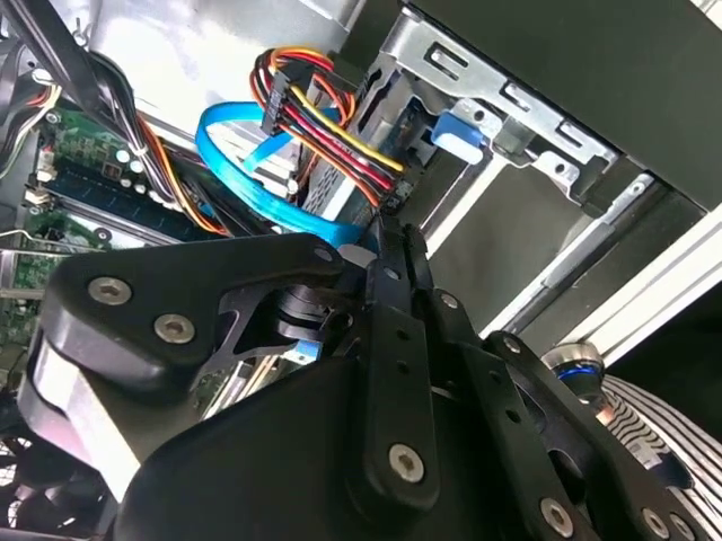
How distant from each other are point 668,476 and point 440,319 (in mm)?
701

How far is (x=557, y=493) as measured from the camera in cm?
7.1

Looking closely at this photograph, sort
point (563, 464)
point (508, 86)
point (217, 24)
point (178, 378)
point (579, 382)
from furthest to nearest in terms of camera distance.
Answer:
point (579, 382), point (217, 24), point (508, 86), point (563, 464), point (178, 378)

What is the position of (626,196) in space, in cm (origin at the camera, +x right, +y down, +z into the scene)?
(8.9, -2.4, 14.8)

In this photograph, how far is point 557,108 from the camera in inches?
4.96

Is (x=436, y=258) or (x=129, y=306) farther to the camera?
(x=436, y=258)

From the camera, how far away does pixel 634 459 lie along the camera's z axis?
0.092 metres

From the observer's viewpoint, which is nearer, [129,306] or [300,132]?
[129,306]

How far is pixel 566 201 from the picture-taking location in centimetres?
18.1

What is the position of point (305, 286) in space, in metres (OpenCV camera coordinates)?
(-0.013, 0.004, 0.105)

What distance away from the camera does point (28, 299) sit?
1.099ft

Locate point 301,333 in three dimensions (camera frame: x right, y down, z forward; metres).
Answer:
(-0.014, 0.016, 0.108)

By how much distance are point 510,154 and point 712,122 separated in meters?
0.056

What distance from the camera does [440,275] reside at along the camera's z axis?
0.278 m

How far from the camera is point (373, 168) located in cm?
14.9

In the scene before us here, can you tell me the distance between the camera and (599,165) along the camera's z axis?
143mm

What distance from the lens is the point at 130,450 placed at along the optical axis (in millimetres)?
61

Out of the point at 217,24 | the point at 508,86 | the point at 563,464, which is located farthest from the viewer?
the point at 217,24

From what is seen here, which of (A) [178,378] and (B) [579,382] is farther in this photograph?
(B) [579,382]

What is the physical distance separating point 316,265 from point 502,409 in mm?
51

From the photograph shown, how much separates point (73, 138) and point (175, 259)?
250mm

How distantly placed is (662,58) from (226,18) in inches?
8.97
